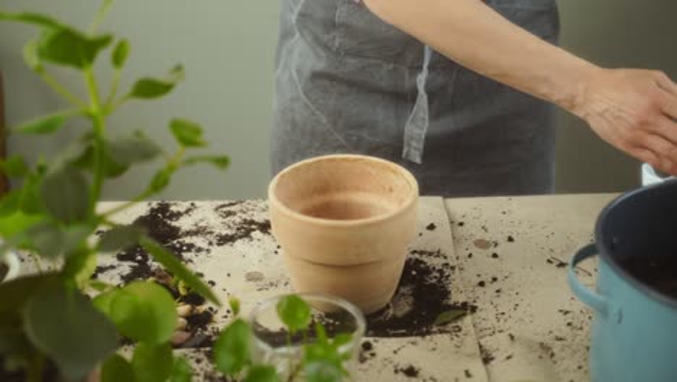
Operator: Compared with the plant stem at pixel [97, 138], is the terracotta pot at pixel [345, 226] closer to the camera?
Robot: no
Operator: The clay pot rim at pixel [352, 220] and point [57, 304]: which is further from the camera?
Robot: the clay pot rim at pixel [352, 220]
Operator: Has point [489, 164] got more than 3 m of space between it and the camera?
Robot: no
Operator: Depth reading at point [522, 52]? (Unit: meters) No need to be exact.
Robot: 1.8 m
Operator: Tell me if point [389, 306] is beyond 3.7 m from the camera.
Robot: no
Operator: what's the real distance the clay pot rim at pixel [352, 220] to the plant stem at pixel [97, 138]
(Unit: meters) No need to be exact.
Robot: 0.5 m
